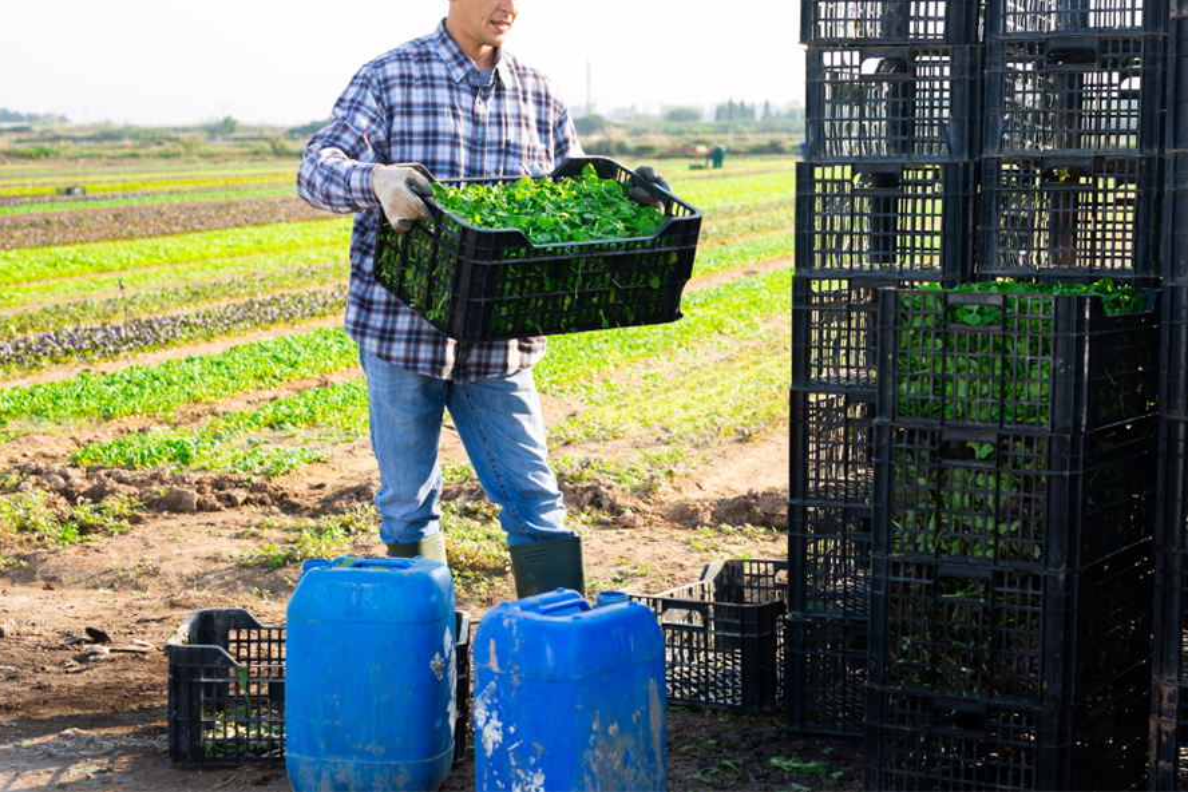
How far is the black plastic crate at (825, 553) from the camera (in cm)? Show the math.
Edge pixels: (829, 503), (829, 614)
True size ≈ 35.5 cm
Size in pixels = 614 - 503 = 111 px
Focal length ≈ 1350 px
Depth = focal length · true size / size in pixels = 1350 · 35.5 / 111 = 431.8 cm
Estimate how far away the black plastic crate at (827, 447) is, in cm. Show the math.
Edge pixels: (831, 392), (831, 501)
True size ≈ 34.7 cm
Size in pixels = 501 - 392 = 109 px
Depth = focal length · true size / size in pixels = 1350 · 34.7 / 109 = 429.8 cm
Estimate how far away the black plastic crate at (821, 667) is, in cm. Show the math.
Edge pixels: (827, 616), (827, 734)
True size ≈ 37.9 cm
Size in pixels = 734 - 616 = 118 px
Depth = focal length · true size / size in pixels = 1350 · 37.9 / 118 = 433.6 cm
